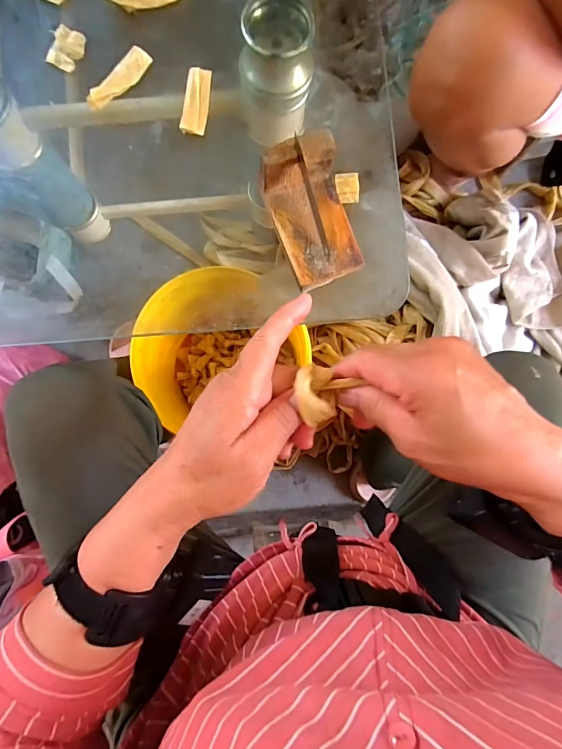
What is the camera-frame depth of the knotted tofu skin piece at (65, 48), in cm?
38.0
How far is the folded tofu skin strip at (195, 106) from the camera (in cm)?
37.7
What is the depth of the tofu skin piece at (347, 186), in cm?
38.0
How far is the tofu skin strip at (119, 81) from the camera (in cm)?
37.2
